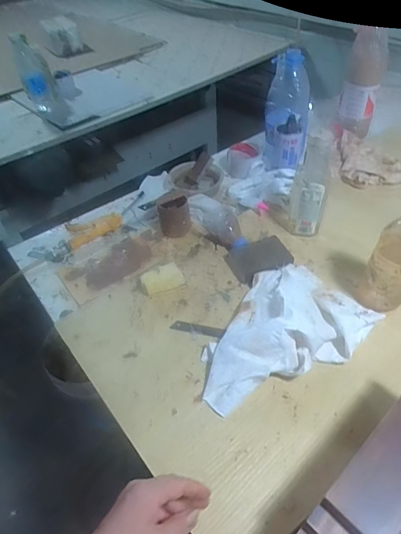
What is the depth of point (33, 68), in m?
1.067
